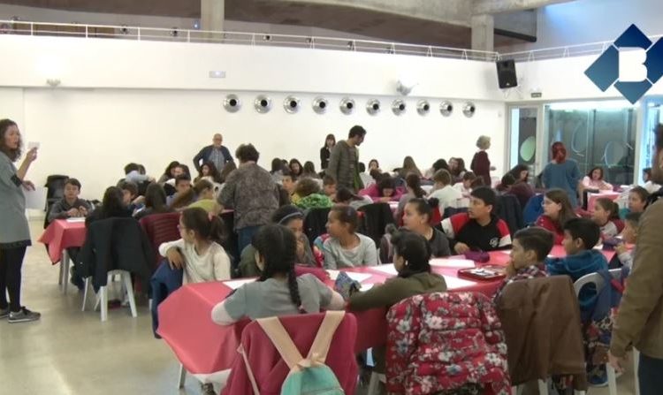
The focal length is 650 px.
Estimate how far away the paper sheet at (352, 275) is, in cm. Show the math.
Opposite edges: (327, 272), (372, 276)
True size ≈ 23.7 cm
Size in pixels = √((372 - 327)² + (276 - 272)²) = 45 px
Depth = focal length · true size / size in pixels = 650 · 23.7 / 45 = 342.3 cm
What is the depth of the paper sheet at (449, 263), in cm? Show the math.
Opposite edges: (430, 260), (475, 264)
True size ≈ 25.9 cm
Size in pixels = √((475 - 430)² + (264 - 260)²) = 45 px
Depth = focal length · true size / size in pixels = 650 · 25.9 / 45 = 374.1 cm
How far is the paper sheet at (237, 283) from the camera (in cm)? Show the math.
Opposite edges: (224, 284), (256, 278)
True size ≈ 15.7 cm
Size in pixels = √((256 - 224)² + (284 - 278)²) = 33 px
Depth = focal length · true size / size in pixels = 650 · 15.7 / 33 = 309.2 cm
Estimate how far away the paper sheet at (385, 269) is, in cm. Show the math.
Opposite edges: (371, 269), (395, 269)
True size ≈ 13.4 cm
Size in pixels = 395 - 371 = 24 px
Depth = focal length · true size / size in pixels = 650 · 13.4 / 24 = 362.9 cm
